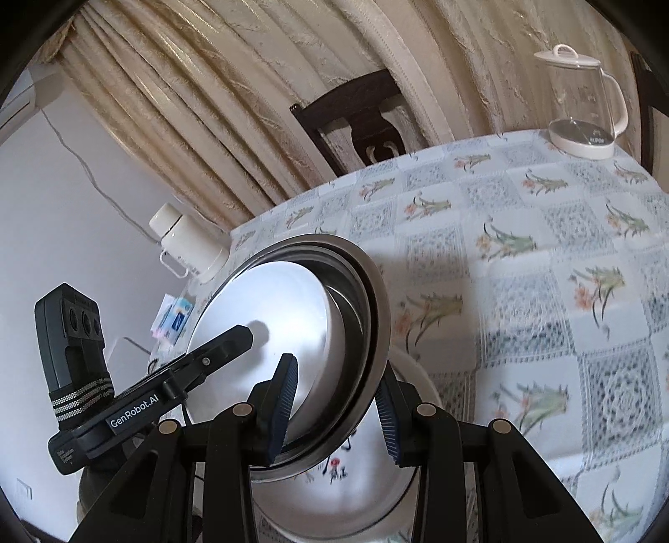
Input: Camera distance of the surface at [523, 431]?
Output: around 5.6 in
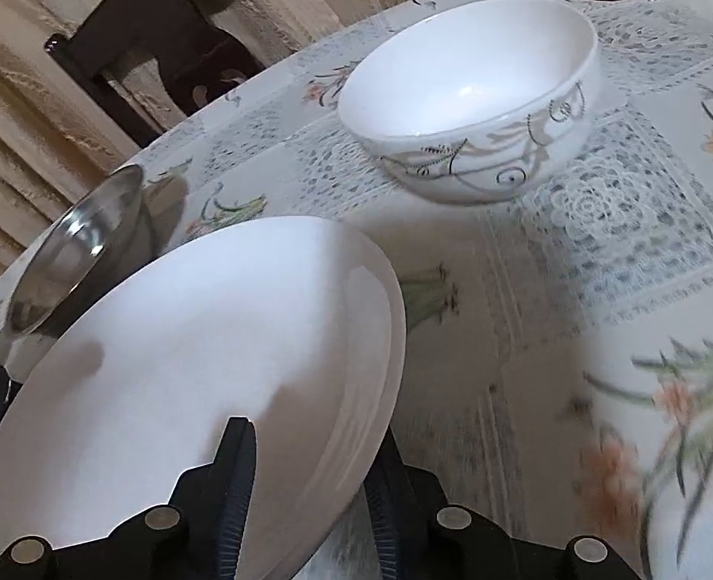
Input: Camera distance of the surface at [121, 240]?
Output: around 10.4 in
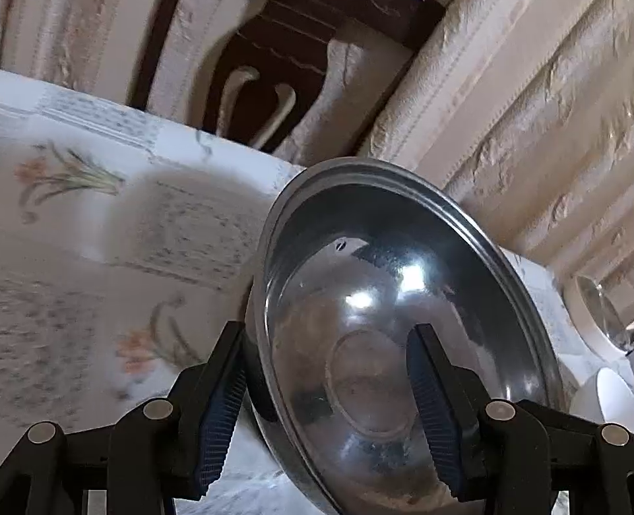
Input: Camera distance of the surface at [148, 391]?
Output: around 7.1 in
